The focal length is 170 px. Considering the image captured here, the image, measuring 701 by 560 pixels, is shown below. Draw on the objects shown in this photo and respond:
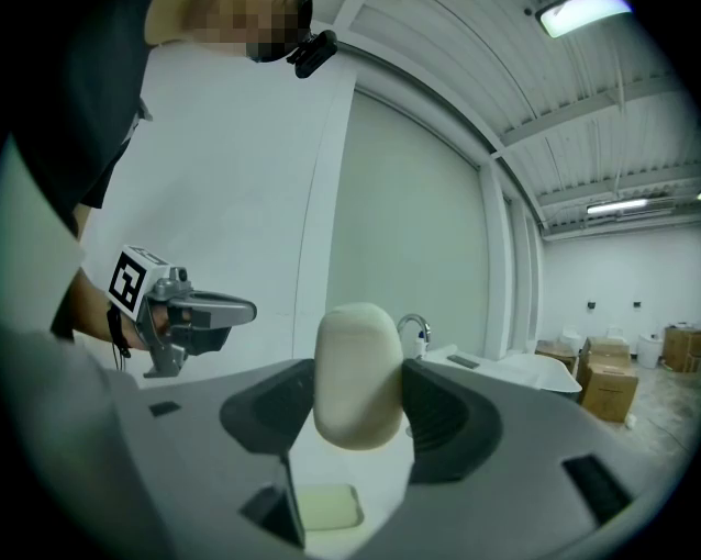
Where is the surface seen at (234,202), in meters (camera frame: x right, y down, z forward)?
(-0.360, -0.238, 0.424)

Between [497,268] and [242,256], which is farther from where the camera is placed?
[497,268]

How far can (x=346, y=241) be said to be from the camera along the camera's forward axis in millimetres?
748

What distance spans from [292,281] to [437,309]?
0.936m

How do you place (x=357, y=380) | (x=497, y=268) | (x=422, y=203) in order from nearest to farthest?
(x=357, y=380), (x=422, y=203), (x=497, y=268)

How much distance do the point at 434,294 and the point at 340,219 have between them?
755 mm

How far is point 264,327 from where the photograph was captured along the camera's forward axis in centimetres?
46.1

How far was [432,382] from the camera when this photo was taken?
7.5 cm

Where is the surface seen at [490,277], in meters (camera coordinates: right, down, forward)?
(1.451, -0.022, 1.405)

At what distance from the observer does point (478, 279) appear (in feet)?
4.261

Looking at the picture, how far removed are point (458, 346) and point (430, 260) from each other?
2.503 ft

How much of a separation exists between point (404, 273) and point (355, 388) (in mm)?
853

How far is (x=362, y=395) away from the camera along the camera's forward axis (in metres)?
0.101

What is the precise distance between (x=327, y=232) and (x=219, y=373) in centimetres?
57.9

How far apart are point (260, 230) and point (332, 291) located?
37.5cm

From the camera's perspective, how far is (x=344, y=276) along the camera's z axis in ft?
2.411

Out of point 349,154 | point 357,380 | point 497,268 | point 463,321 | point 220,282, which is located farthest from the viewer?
point 497,268

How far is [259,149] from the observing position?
446 mm

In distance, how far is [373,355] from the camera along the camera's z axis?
4.14 inches

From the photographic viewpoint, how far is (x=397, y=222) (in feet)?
2.913

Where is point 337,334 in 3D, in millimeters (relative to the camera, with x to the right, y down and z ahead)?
(-9, 37, 110)

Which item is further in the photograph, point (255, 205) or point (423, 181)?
point (423, 181)

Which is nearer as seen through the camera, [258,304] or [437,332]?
[258,304]
